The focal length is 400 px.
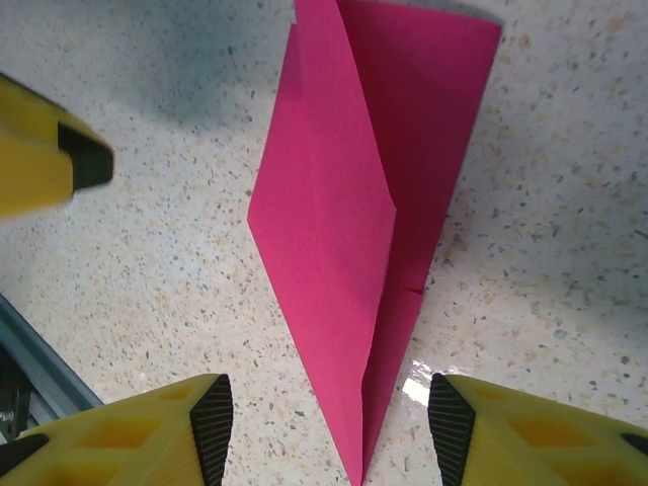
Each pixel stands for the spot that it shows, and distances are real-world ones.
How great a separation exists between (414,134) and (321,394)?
0.120 metres

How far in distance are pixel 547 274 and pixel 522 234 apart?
0.015 meters

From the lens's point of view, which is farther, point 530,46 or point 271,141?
point 271,141

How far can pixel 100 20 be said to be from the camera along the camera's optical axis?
10.60 inches

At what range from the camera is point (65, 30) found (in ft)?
0.977

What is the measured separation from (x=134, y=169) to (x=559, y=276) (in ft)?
0.803

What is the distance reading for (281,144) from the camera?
0.612ft

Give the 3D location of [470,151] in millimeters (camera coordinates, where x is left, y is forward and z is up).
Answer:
(-51, 140, 34)

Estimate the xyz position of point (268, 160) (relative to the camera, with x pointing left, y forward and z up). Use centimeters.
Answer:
(2.7, 19.1, 4.2)

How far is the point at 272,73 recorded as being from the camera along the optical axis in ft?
0.618

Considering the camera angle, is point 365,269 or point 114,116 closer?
point 365,269

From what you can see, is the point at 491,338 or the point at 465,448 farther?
the point at 491,338

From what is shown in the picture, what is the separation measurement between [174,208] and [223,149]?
0.170 ft

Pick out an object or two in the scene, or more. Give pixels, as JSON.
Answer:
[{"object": "plane", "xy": [349, 223]}]

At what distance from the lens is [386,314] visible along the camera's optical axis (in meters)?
0.159

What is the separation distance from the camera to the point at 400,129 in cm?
15.3

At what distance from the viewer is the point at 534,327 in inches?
5.20

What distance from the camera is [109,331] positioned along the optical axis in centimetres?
28.4
